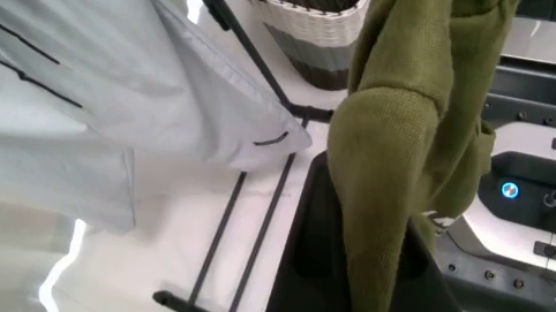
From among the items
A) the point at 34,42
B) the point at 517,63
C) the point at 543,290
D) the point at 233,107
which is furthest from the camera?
the point at 233,107

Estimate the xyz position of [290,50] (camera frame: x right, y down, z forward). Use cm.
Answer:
(3.9, -31.5, 113.3)

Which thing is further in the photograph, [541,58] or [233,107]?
[233,107]

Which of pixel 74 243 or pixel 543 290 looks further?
pixel 74 243

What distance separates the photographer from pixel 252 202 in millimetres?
1240

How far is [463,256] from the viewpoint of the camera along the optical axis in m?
0.340

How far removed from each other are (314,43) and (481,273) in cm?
76.8

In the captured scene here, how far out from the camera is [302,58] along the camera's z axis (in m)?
1.130

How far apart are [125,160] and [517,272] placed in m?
0.760

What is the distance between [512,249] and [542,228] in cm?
3.6

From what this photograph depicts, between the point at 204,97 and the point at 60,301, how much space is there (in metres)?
1.092

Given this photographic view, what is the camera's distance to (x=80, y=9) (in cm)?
47.6

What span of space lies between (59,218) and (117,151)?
2.424 feet

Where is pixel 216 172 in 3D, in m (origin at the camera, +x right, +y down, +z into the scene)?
(-0.210, 0.058, 1.328)

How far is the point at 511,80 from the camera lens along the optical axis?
0.374m

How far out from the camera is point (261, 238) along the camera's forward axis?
1177 millimetres

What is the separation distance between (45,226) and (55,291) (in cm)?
24.8

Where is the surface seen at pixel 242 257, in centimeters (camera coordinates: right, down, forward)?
(-10.8, 32.0, 118.1)

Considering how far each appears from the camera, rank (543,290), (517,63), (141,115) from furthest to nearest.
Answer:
(141,115) → (517,63) → (543,290)

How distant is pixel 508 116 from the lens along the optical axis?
1.224ft

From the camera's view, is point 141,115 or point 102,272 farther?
point 102,272

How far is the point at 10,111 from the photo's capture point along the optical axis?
599mm

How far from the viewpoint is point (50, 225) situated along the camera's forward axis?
52.92 inches
